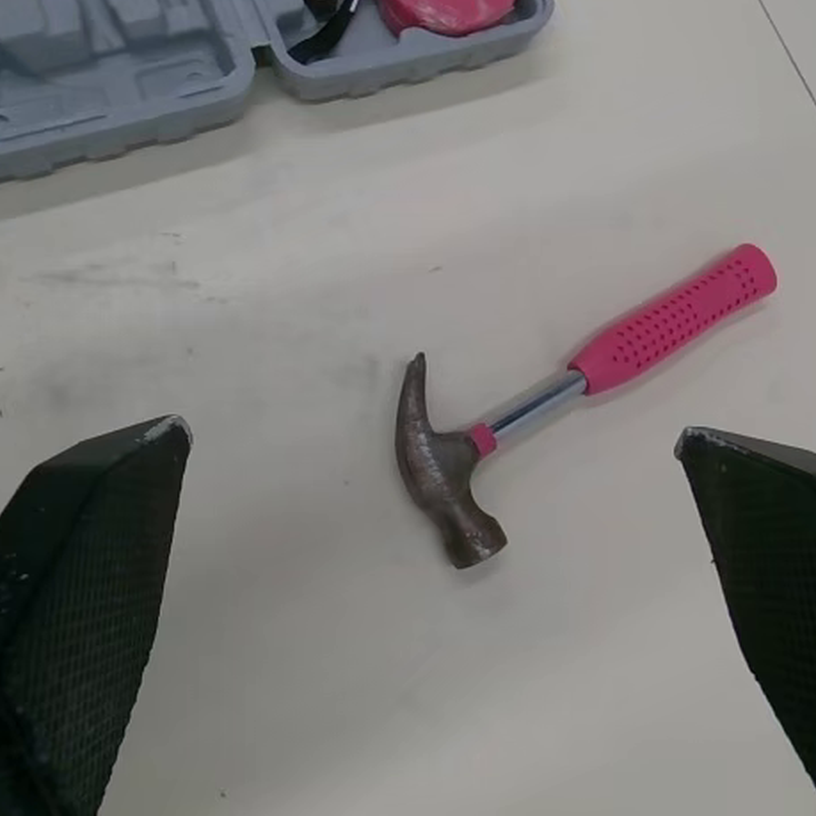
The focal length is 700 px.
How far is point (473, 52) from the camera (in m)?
0.288
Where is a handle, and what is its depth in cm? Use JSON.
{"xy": [644, 336], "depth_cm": 27.3}
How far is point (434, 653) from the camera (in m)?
0.248
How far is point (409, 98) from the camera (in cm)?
29.3
